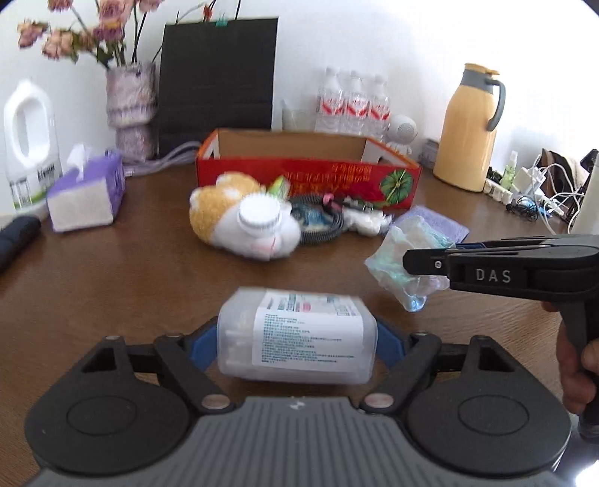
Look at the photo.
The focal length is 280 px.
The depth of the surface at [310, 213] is 0.325 m.
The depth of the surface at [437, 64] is 0.588 m.
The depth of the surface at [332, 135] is 0.551 m.
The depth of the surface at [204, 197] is 0.264 m.
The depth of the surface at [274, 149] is 0.549 m.
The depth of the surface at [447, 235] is 0.342 m.
